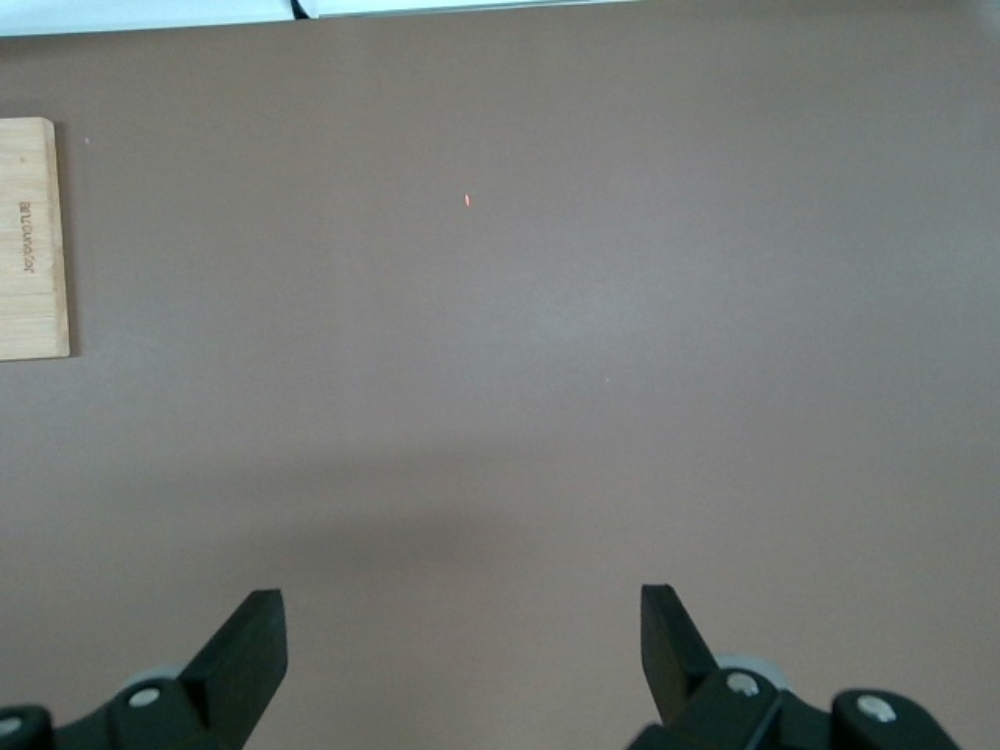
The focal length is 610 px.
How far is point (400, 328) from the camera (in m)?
0.621
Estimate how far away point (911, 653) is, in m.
0.627
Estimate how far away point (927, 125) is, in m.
0.615
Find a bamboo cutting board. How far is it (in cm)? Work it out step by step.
Pixel: (33, 280)
Endpoints: (34, 117), (34, 358)
Apparent span = 358 - 117 = 241 px
True span ~ 24.2 cm
Depth = focal length * true span / apparent span = 610 * 24.2 / 241 = 61.3 cm
